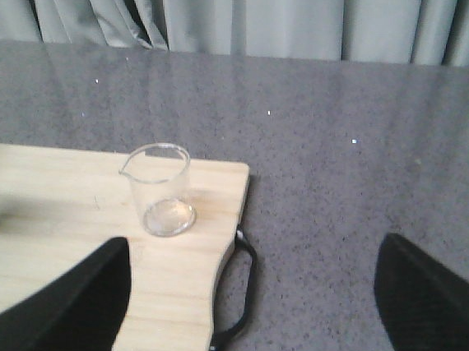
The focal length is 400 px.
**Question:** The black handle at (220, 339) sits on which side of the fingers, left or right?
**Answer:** left

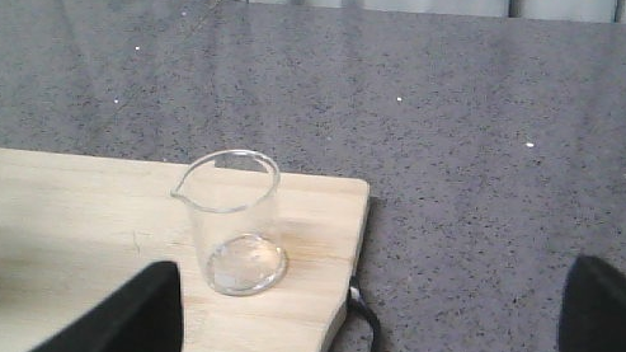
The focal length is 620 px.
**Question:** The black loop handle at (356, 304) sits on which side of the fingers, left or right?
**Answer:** left

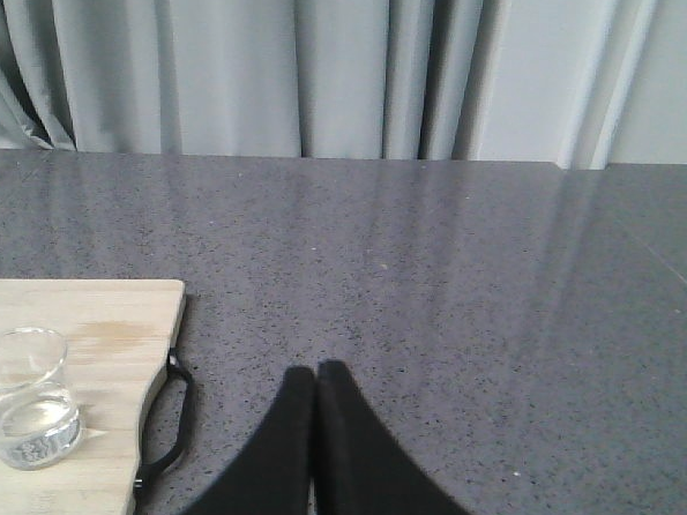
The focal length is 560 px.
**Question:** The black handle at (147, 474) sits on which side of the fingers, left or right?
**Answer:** left

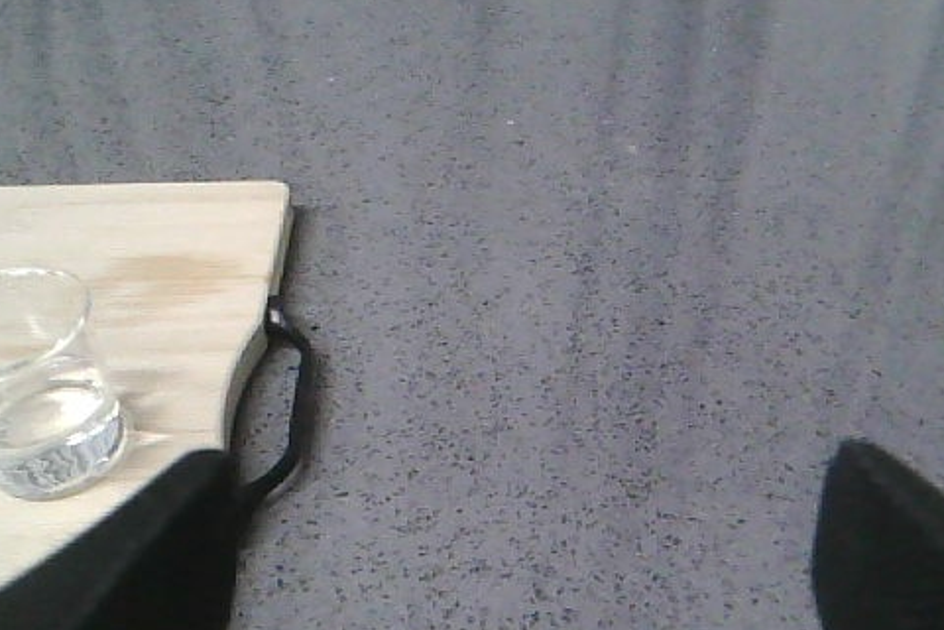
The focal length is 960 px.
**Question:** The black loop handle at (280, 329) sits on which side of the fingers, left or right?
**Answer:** left

